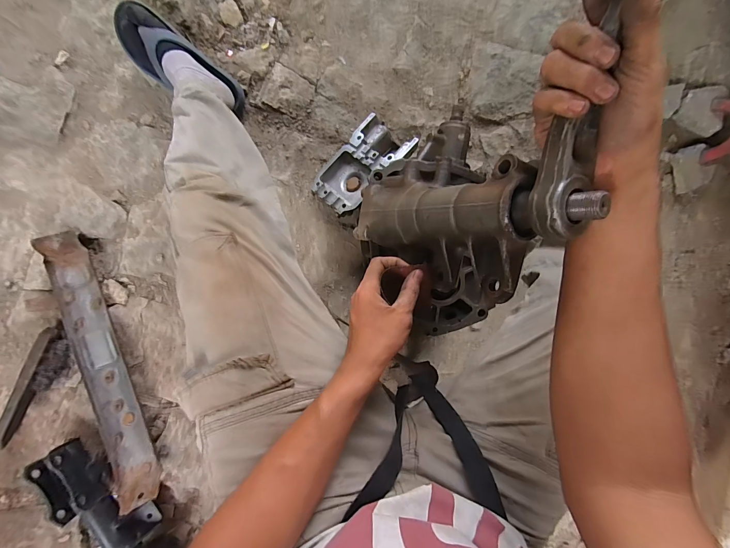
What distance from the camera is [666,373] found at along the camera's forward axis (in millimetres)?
229

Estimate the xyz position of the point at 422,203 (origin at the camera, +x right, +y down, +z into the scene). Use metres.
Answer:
(0.061, -0.074, 0.346)

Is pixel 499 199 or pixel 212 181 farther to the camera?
pixel 212 181

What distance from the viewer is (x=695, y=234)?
0.850 metres

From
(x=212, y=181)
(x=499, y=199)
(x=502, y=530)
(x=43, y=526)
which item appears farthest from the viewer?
(x=43, y=526)

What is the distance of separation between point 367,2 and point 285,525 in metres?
0.924

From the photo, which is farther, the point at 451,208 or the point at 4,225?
the point at 4,225

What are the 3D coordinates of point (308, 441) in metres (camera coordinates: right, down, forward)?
(-0.051, 0.149, 0.294)

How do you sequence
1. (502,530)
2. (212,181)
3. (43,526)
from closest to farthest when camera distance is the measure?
(502,530), (212,181), (43,526)

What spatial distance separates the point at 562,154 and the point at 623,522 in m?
0.247

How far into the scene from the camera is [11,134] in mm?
655

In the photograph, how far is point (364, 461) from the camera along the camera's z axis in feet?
1.122

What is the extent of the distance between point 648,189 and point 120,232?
836 millimetres

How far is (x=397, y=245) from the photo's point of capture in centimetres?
42.3

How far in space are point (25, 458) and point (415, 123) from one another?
1.077m

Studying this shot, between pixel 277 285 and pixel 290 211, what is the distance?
14.39 inches

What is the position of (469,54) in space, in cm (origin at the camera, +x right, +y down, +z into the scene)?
(24.5, -51.8, 77.5)

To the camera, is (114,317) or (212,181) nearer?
(212,181)

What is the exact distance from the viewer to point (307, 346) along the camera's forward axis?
373 millimetres

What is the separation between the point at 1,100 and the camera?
0.633 m

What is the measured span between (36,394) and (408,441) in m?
0.766

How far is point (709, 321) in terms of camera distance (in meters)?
0.878

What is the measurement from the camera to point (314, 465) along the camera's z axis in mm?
292
